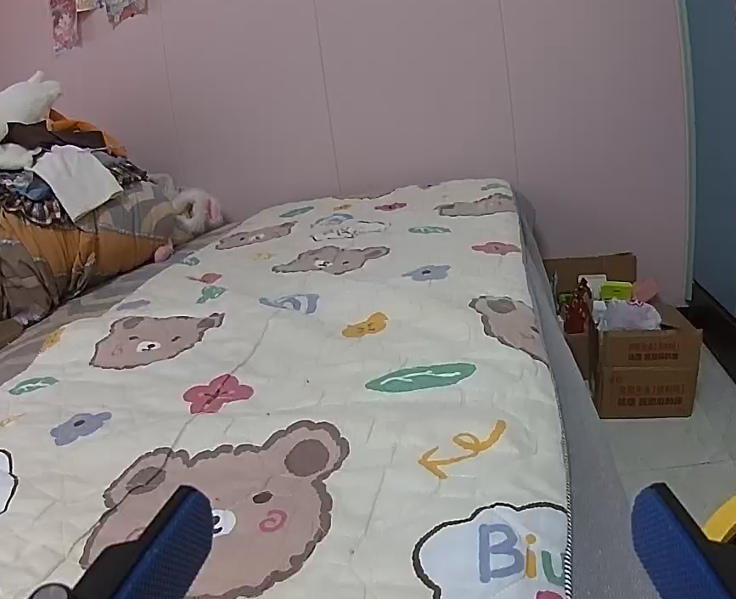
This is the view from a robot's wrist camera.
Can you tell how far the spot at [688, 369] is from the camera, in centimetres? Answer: roughly 116.2 cm
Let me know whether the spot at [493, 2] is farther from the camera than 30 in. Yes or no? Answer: yes
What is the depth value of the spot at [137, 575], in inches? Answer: roughly 2.8 in
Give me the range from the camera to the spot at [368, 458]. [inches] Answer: roughly 15.7 in
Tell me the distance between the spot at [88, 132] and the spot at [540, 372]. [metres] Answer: roughly 1.647 m
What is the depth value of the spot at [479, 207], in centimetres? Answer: roughly 125.0 cm
